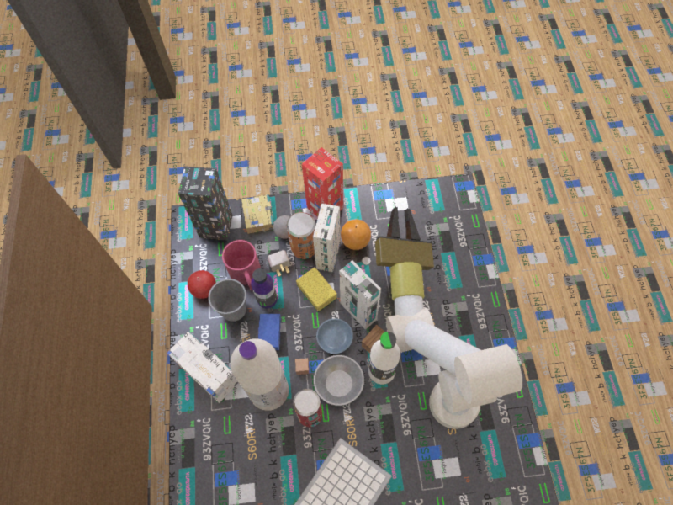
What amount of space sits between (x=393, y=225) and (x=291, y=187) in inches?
41.81

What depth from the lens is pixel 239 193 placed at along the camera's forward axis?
7.585ft

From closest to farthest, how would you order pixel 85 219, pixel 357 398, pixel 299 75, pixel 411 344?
pixel 411 344 → pixel 357 398 → pixel 85 219 → pixel 299 75

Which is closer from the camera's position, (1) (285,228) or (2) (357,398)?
(2) (357,398)

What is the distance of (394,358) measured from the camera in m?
1.17

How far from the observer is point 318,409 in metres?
1.16

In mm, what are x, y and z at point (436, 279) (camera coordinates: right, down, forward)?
(239, 64, 1409)

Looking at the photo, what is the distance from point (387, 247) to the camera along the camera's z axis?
129.2cm

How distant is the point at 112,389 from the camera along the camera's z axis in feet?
5.36

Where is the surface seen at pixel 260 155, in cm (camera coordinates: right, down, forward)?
(-31.0, -39.6, 239.0)

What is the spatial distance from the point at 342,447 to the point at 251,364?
324 millimetres

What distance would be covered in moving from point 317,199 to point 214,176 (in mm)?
251

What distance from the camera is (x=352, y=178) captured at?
2333 millimetres

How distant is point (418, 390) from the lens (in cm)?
129.3

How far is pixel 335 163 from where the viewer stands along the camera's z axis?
1323 mm

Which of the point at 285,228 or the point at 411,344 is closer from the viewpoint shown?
the point at 411,344

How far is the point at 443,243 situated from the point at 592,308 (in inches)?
36.45
